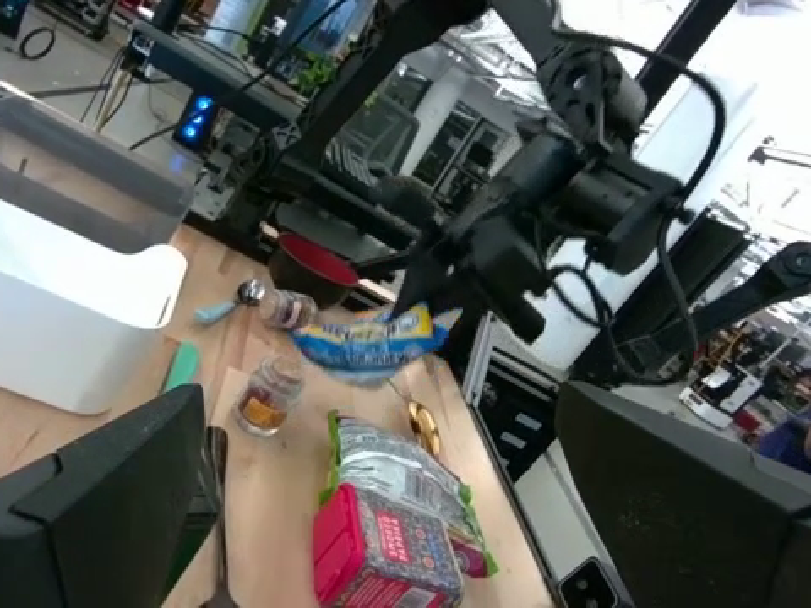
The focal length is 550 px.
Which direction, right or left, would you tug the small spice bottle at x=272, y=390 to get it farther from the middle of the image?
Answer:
left
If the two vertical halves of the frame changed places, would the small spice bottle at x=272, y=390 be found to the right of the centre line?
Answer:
yes
